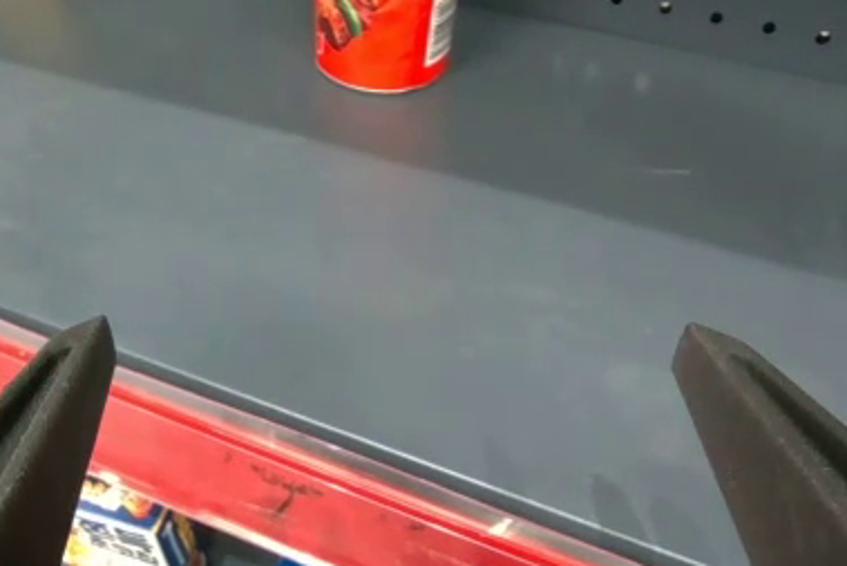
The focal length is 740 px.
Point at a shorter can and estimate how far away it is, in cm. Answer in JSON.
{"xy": [383, 1], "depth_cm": 31.3}
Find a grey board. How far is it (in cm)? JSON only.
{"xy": [427, 262], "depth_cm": 28.7}
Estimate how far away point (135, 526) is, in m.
0.483
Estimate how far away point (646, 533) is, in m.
0.220
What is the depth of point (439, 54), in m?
0.349
